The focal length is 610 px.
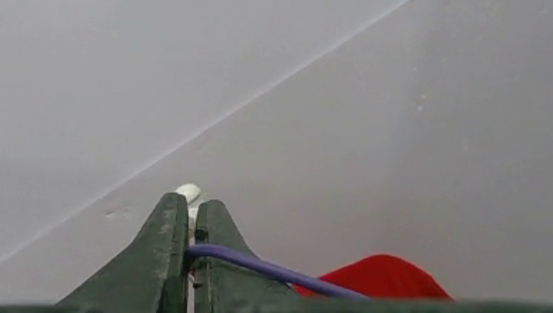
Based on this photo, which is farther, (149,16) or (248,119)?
(248,119)

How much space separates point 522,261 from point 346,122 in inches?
12.18

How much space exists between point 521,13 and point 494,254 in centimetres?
31.4

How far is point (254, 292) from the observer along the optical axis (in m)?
0.089

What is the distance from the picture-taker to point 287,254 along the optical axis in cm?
75.3

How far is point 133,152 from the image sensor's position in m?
0.687

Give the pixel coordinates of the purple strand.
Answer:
(275,275)

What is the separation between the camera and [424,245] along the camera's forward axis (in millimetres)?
808

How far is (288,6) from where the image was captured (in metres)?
0.731

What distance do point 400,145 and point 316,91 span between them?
129 mm

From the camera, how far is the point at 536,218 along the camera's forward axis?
0.856 m

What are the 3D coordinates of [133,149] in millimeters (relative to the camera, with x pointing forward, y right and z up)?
(687, -163, 8)

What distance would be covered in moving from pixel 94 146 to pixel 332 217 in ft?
0.985

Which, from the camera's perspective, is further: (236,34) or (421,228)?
(421,228)

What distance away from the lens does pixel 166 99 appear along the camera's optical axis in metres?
0.694

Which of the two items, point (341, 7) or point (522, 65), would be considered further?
point (522, 65)

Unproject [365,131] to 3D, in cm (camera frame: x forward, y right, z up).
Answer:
(77.3, 10.6, 3.2)

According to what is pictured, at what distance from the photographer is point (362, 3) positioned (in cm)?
75.9
